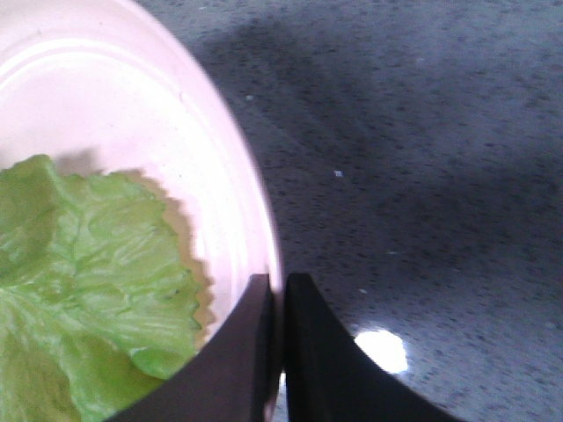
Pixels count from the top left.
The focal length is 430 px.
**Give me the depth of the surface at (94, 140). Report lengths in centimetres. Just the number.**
15.9

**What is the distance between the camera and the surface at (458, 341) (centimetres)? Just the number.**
22.2

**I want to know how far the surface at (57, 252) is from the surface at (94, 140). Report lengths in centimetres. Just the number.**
4.2

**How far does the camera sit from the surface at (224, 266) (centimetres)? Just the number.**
14.3

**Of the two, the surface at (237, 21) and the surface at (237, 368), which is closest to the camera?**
surface at (237, 368)

